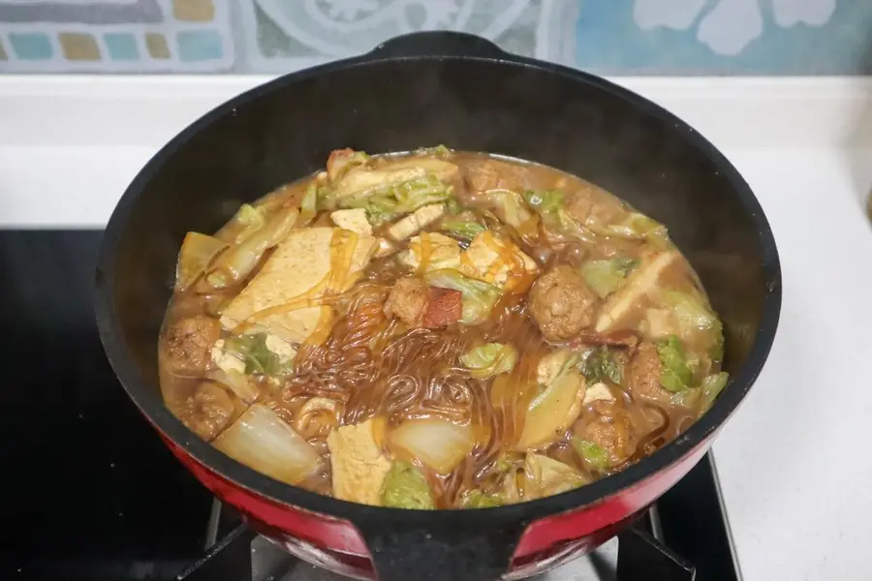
Question: Can I get the width of the meatball at 562,303 in cm? Number only.
Answer: 3.2

Question: How long does the food in pot measure from end to end in cm? Number only.
Answer: 23.8

Question: What size is the tofu slice at 295,284 along its longest edge in cm? Number only.
Answer: 7.4

Question: Based on this photo, what's the distance between the tofu slice at 295,284 and the green cabbage piece at 399,198 in cm? Number only.
Answer: 7.4

Question: How long is the green cabbage piece at 399,198, as best you can tell in cm? Number only.
Answer: 5.3

